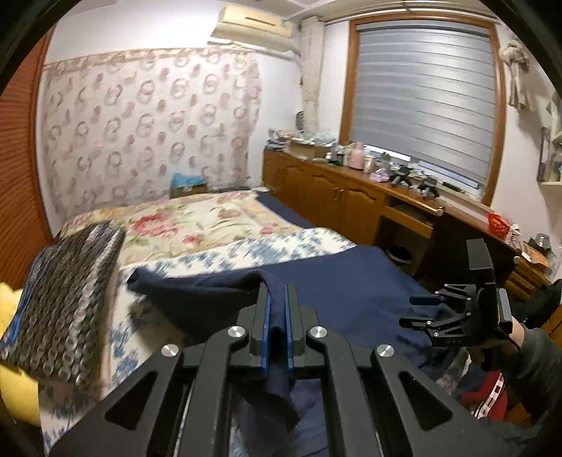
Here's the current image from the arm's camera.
Q1. Depth-wise, which is further back, the point at (119, 118) or the point at (247, 91)? Reply in plain English.
A1. The point at (247, 91).

Q2. Depth-wise, which is further back, the point at (370, 65) or the point at (445, 142)? Reply in plain English.
A2. The point at (370, 65).

Q3. Depth-wise, which is further back, the point at (109, 126) or the point at (252, 70)? Reply in plain English.
A3. The point at (252, 70).

Q4. is the camera less than 5.1 m away from the point at (264, 181)
A4. Yes.

